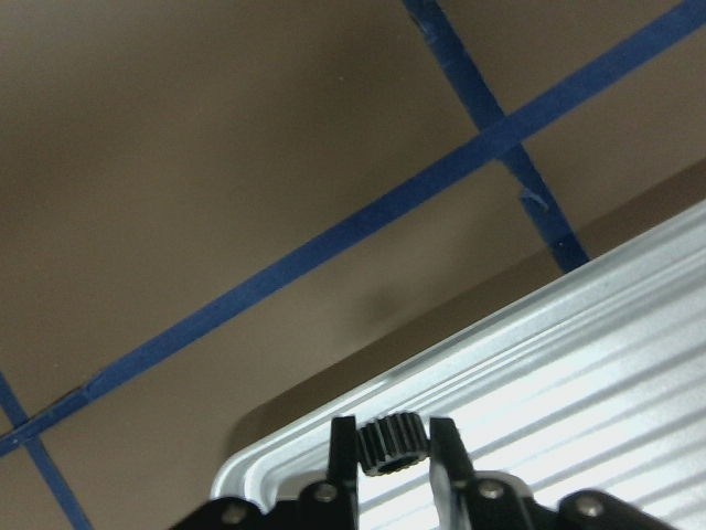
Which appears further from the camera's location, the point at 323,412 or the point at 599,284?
the point at 323,412

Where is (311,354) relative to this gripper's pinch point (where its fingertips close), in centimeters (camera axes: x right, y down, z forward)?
(-2.9, -2.3, 3.8)

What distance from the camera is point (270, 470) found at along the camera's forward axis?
0.669 ft

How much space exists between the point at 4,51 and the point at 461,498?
0.243 metres

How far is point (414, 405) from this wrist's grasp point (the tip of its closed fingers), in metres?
0.030

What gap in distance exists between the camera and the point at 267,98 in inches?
7.54

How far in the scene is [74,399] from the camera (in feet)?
0.737

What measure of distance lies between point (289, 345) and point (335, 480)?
0.086 meters

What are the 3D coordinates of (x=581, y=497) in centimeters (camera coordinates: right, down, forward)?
(4.8, 4.9, 10.8)

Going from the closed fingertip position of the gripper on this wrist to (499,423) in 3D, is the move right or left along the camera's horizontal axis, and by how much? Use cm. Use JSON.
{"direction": "right", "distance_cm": 4.0}

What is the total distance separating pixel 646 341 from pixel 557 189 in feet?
0.193

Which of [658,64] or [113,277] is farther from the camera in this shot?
[113,277]

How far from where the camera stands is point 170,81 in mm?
199

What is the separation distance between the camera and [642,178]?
0.167 meters

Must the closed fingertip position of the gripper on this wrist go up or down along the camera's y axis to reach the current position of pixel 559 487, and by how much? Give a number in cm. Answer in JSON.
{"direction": "down", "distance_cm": 2.1}

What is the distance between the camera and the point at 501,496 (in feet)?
0.355

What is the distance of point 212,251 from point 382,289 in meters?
0.069

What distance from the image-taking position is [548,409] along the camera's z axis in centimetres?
18.0

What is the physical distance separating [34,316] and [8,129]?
81mm

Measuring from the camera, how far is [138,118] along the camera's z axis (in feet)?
0.669

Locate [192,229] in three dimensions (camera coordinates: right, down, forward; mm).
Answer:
(-65, -14, 204)

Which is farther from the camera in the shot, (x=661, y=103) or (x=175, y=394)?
(x=175, y=394)

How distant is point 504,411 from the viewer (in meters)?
0.183

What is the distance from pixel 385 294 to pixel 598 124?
9.2cm

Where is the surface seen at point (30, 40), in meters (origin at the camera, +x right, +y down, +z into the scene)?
(-0.134, -0.093, 0.211)
